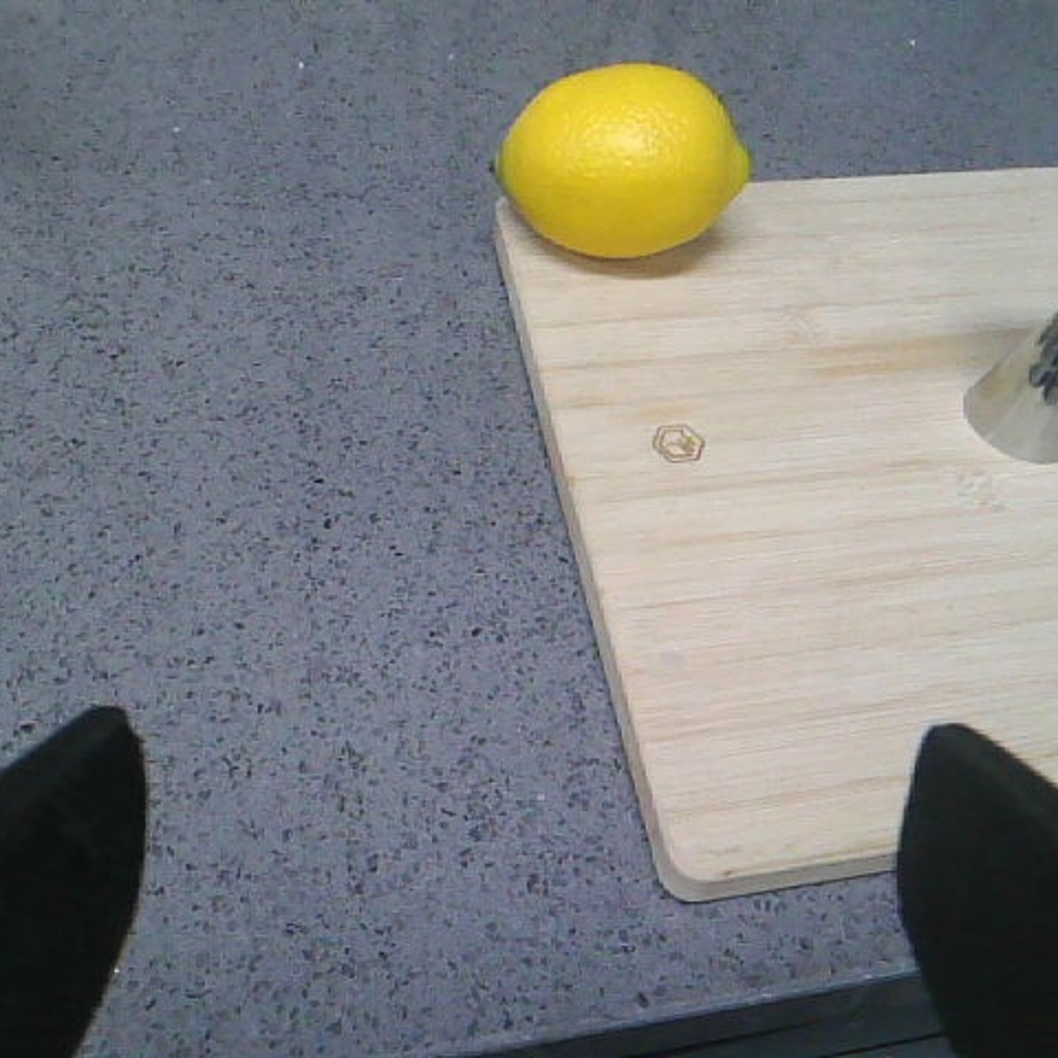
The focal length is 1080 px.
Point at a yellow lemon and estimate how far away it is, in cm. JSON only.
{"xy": [624, 159], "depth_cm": 36.8}
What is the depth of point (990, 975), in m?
0.098
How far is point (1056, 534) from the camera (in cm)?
35.0
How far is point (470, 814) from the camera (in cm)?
29.3
